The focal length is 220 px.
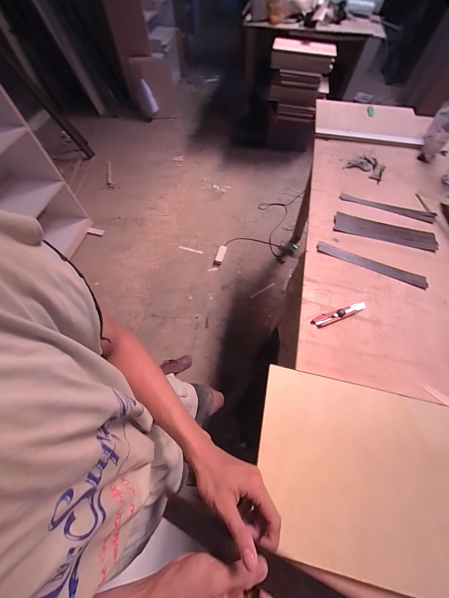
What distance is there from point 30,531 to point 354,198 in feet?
3.583

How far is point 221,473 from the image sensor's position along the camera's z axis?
0.292 m

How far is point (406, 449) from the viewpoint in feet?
1.604

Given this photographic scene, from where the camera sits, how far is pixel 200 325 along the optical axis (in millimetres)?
1482

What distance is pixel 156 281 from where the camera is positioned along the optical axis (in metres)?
1.640

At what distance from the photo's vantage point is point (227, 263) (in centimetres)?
171.6

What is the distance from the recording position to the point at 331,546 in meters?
0.399

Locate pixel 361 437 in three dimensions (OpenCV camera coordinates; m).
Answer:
(0.309, 0.311, 0.495)

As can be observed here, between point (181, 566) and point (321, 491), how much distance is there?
0.317m

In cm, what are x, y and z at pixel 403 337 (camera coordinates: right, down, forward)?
(48.8, 10.4, 60.1)

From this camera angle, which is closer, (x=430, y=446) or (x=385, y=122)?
(x=430, y=446)

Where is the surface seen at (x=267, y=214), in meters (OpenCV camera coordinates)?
(0.380, -0.743, 1.923)

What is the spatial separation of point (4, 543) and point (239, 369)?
4.131 ft

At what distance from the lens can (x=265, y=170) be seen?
7.353 feet

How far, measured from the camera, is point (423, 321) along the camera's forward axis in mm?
621

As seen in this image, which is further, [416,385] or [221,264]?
[221,264]

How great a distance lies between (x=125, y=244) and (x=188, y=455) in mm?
1744

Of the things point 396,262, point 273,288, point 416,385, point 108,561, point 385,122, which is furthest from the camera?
point 273,288

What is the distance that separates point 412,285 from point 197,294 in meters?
1.183

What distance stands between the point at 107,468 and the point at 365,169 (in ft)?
4.002

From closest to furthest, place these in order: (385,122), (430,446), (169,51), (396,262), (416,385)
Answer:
(430,446) → (416,385) → (396,262) → (385,122) → (169,51)

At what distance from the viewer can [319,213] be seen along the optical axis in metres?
0.806

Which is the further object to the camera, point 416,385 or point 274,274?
point 274,274
